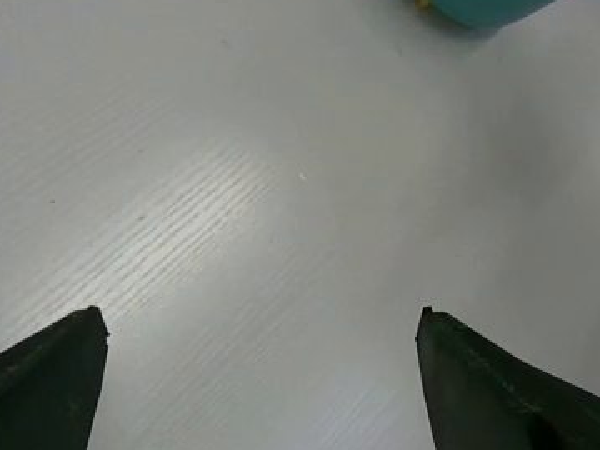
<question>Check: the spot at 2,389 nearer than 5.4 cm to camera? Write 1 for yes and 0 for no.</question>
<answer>0</answer>
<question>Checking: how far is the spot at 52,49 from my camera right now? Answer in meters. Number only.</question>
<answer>0.352</answer>
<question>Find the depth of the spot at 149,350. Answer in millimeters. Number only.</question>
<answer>344</answer>
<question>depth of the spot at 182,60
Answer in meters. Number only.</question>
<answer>0.387</answer>
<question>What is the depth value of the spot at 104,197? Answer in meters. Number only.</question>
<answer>0.349</answer>
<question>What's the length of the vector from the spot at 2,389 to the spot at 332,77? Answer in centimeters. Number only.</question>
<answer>36.7</answer>
